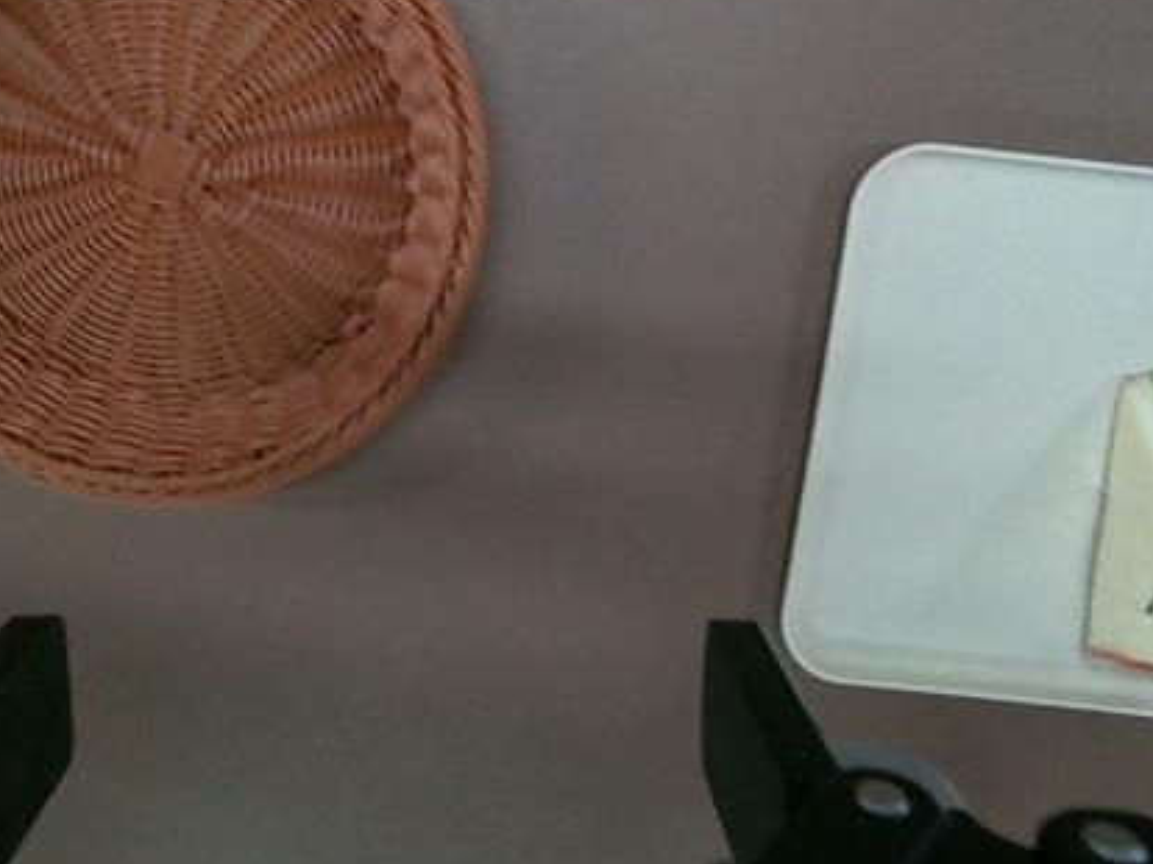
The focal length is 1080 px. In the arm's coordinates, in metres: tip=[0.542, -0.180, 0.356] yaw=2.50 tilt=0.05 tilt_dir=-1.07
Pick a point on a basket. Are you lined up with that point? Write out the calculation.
Basket: pixel (148, 132)
Spot straight below the gripper: (479, 287)
Gap right in the picture ≈ -0.148 m
Gap up in the picture ≈ 0.074 m
Picture right, in the arm's axes = (cos(yaw), sin(yaw)) = (cos(2.50), sin(2.50)) = (-0.801, 0.598)
Picture up, in the arm's axes = (-sin(yaw), cos(yaw)) = (-0.598, -0.801)
Move = gap right * picture right + gap up * picture up = -0.148 * (-0.801, 0.598) + 0.074 * (-0.598, -0.801) = (0.074, -0.148) m
Target = tip + move = (0.542, -0.180) + (0.074, -0.148) = (0.616, -0.328) m
Distance to move = sqrt(0.074^2 + (-0.148)^2) = 0.165 m
Lined up (within 0.02 m)? 0.165 >= 0.02, so no
